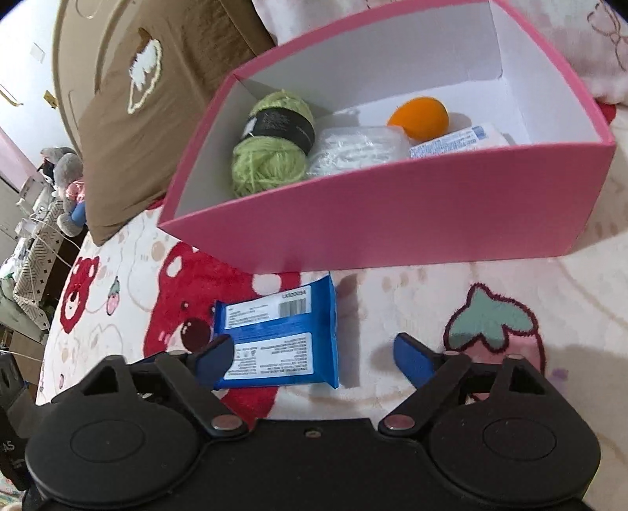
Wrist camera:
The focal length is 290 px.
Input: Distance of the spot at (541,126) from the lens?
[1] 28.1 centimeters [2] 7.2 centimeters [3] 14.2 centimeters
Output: [3] 14.2 centimeters
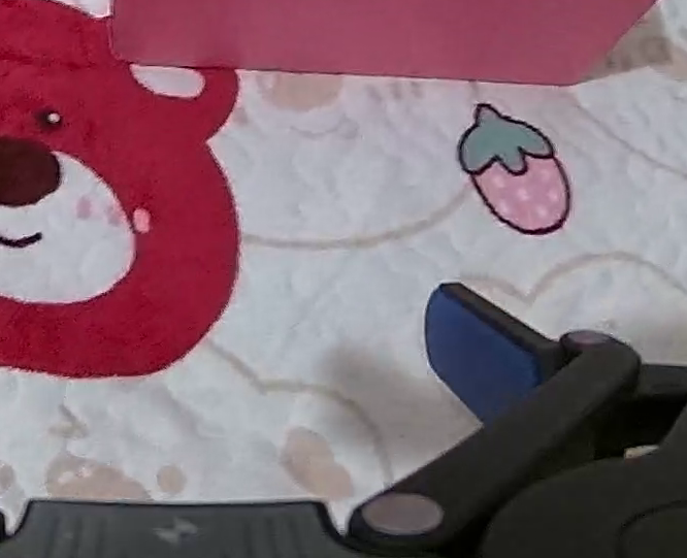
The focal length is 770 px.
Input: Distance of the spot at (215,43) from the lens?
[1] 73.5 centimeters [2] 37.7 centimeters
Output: [2] 37.7 centimeters
